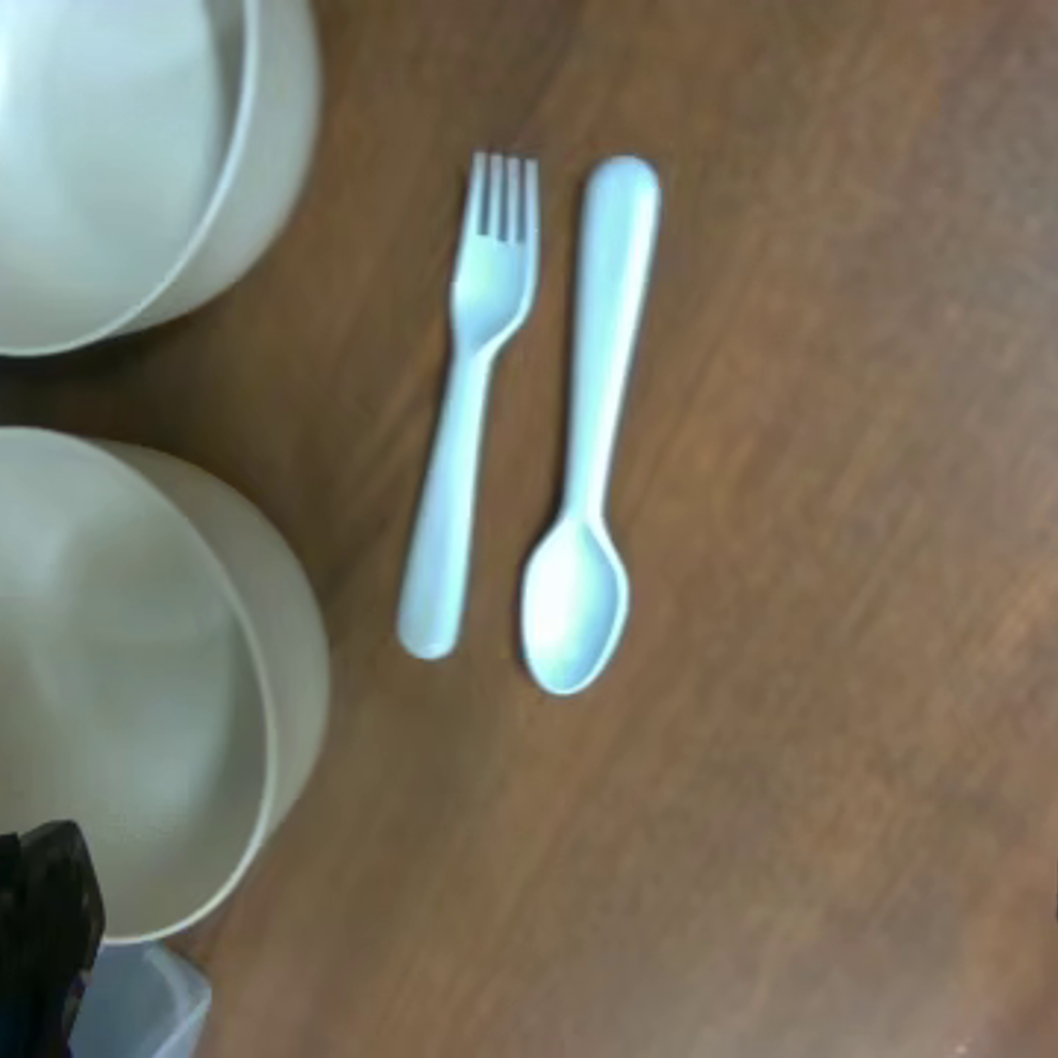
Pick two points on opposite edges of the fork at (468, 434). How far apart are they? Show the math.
True size ≈ 16.0 cm
Edges: (431, 659), (514, 161)
Apparent size = sqrt((514 - 431)^2 + (659 - 161)^2) = 505 px
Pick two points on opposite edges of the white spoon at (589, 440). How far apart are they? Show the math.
True size ≈ 16.1 cm
Edges: (566, 693), (615, 160)
Apparent size = sqrt((615 - 566)^2 + (693 - 160)^2) = 535 px
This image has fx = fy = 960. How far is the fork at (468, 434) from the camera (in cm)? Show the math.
Depth = focal length * true size / apparent size = 960 * 16.0 / 505 = 30.4 cm
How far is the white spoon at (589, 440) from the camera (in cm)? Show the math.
Depth = focal length * true size / apparent size = 960 * 16.1 / 535 = 28.9 cm
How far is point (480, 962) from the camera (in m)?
0.34
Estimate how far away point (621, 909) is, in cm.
32.2
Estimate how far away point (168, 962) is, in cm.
38.0
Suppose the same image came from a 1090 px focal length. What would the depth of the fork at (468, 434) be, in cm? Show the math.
Depth = focal length * true size / apparent size = 1090 * 16.0 / 505 = 34.5 cm
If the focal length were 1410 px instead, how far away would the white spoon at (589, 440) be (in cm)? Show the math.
Depth = focal length * true size / apparent size = 1410 * 16.1 / 535 = 42.4 cm
